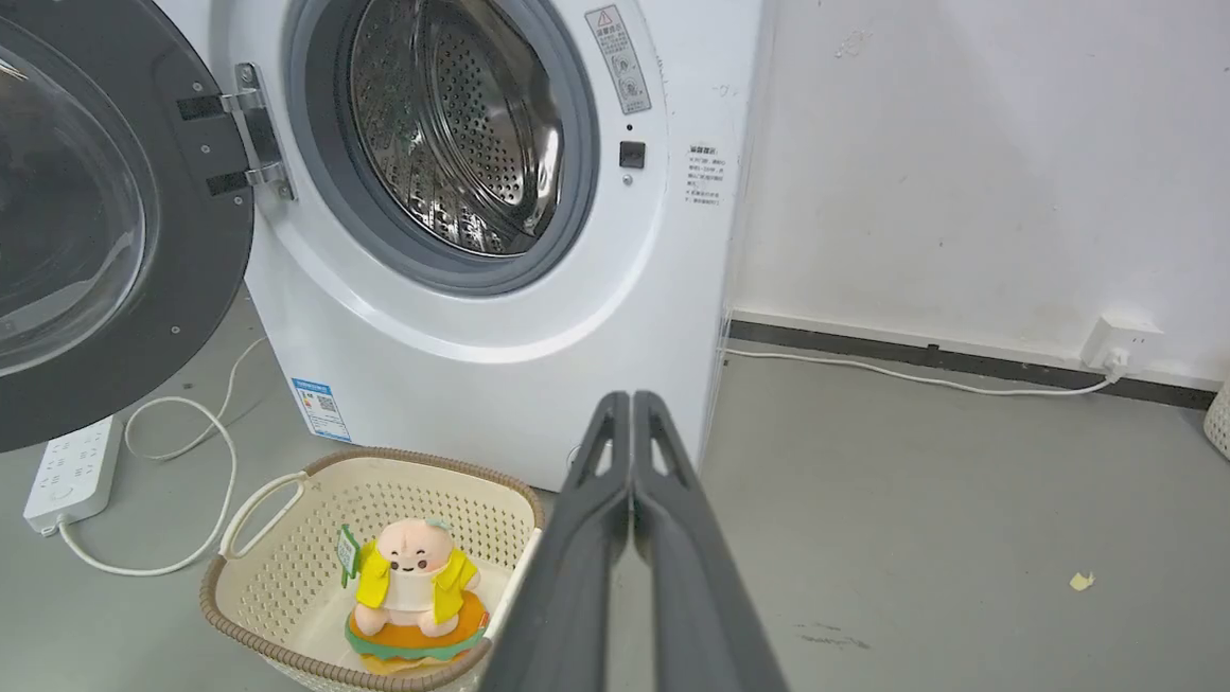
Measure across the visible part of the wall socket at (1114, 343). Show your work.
Actual size ≈ 11.6 cm
Endpoints: (1088, 339), (1157, 351)
Size in pixels = √((1157 - 1088)² + (351 - 339)²) = 70 px
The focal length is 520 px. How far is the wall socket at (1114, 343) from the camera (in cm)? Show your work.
Distance from the camera = focal length × actual size / size in pixels = 520 × 11.6 / 70 = 86.2 cm
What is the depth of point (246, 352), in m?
1.091
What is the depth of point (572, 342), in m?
0.572
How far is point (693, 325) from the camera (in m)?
0.517
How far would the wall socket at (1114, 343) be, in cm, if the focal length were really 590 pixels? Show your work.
Distance from the camera = focal length × actual size / size in pixels = 590 × 11.6 / 70 = 97.8 cm
